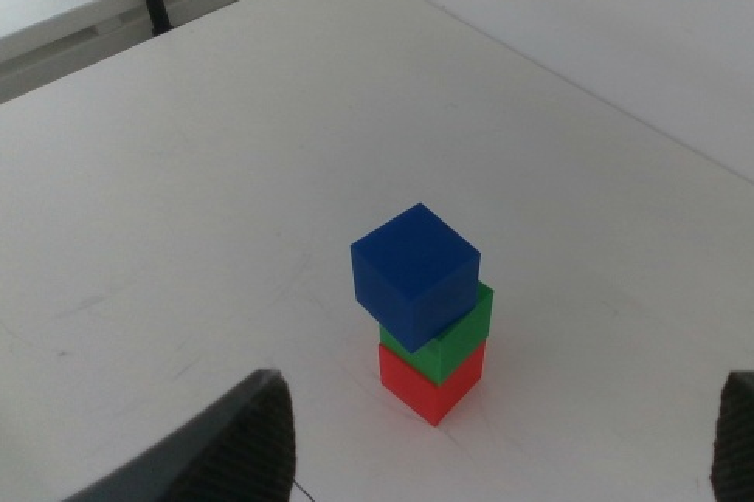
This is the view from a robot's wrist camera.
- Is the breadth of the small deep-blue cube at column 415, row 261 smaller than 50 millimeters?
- No
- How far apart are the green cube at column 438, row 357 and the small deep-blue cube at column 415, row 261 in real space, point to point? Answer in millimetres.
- Estimated: 63 millimeters.
